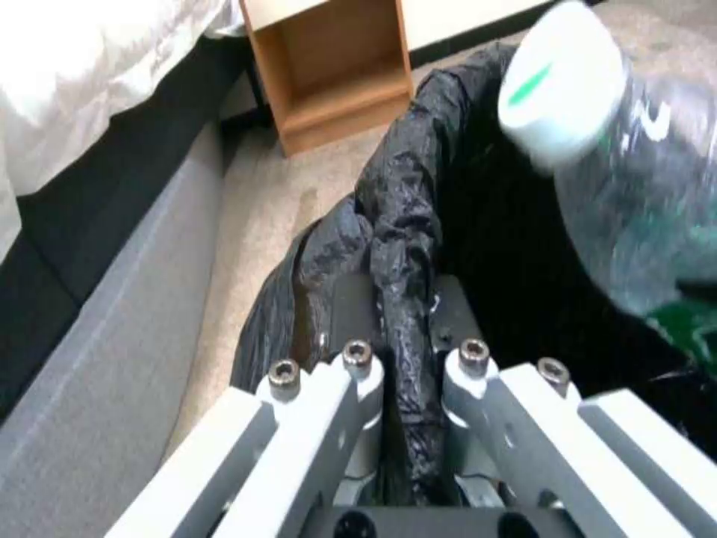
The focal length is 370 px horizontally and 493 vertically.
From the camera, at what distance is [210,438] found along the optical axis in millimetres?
73

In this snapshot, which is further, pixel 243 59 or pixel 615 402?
pixel 243 59

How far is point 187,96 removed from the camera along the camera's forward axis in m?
0.77

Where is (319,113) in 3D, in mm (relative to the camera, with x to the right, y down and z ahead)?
(-111, -336, 1063)

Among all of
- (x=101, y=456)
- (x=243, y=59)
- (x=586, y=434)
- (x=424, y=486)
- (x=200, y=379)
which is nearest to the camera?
(x=586, y=434)

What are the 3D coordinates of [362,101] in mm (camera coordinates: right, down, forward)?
(14, -351, 1029)

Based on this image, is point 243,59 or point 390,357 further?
point 243,59

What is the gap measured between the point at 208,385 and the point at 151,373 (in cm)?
9.4

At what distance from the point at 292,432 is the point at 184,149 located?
78.2 cm

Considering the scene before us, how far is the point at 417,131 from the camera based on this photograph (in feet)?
0.45

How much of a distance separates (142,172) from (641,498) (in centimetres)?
69.5

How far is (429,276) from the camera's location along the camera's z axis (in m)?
0.11

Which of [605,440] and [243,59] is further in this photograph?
[243,59]

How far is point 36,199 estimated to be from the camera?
41.6cm

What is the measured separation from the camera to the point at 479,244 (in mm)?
195

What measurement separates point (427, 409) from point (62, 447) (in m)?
0.45

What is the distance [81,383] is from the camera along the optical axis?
407 millimetres

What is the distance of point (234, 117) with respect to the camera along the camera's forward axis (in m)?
1.38

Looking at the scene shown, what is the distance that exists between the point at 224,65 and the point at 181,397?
0.70 meters

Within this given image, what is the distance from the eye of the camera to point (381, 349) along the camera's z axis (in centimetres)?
10.0

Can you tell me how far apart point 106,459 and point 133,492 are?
5.5 cm

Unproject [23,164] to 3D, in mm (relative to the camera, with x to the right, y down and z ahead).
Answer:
(-334, -78, 361)

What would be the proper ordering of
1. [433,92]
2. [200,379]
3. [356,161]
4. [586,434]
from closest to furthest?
[586,434], [433,92], [200,379], [356,161]
